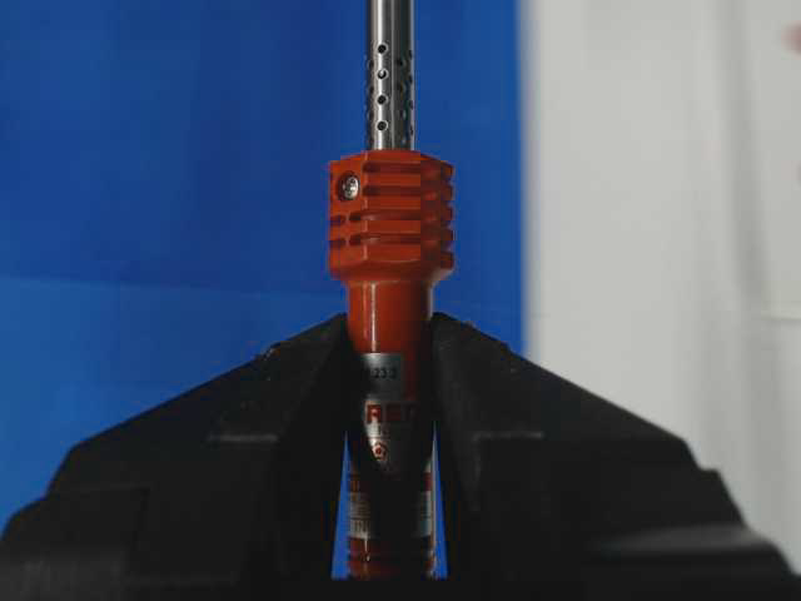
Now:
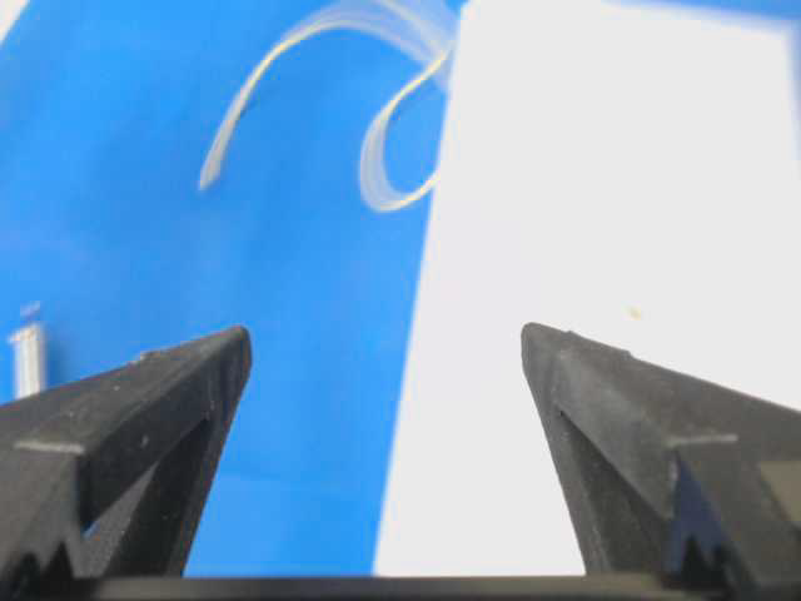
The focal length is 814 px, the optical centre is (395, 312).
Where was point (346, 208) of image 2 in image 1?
out of view
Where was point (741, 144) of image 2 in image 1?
out of view
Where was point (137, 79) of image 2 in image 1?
out of view
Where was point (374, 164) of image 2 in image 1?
out of view
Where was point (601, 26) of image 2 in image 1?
out of view
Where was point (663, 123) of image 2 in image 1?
out of view
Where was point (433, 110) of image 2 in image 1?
out of view
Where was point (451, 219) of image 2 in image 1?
out of view
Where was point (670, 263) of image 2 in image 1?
out of view
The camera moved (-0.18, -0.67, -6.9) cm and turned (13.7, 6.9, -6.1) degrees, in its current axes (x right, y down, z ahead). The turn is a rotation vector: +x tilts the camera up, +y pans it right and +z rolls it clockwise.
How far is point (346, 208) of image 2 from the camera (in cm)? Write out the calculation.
Same point in image 1: out of view, so can't triangulate
Depth ≈ 45.7 cm
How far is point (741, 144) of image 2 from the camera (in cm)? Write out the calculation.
Same point in image 1: out of view, so can't triangulate
Depth ≈ 49.8 cm
